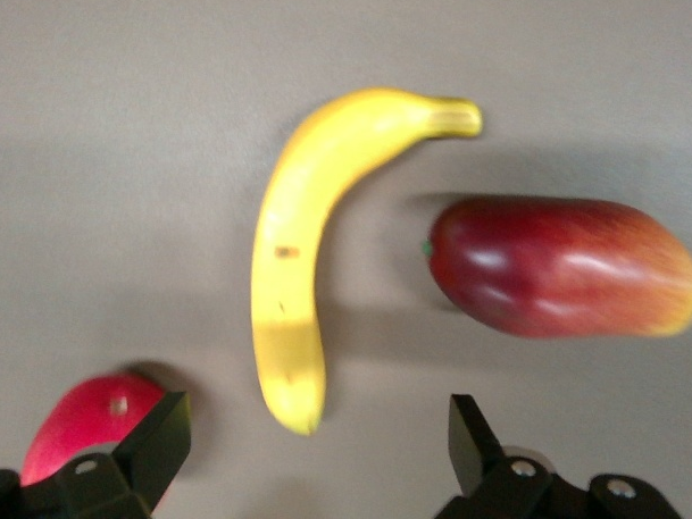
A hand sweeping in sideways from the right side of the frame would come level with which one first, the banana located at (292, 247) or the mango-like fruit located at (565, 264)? The mango-like fruit.
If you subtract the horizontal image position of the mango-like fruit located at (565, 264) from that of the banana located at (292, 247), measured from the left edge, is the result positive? No.
